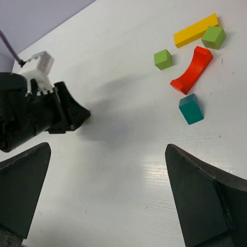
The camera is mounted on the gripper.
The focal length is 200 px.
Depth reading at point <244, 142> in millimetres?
276 mm
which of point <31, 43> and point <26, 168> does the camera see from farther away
Point <31, 43>
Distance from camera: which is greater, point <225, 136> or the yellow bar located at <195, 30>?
The yellow bar located at <195, 30>
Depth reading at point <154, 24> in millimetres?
425 mm
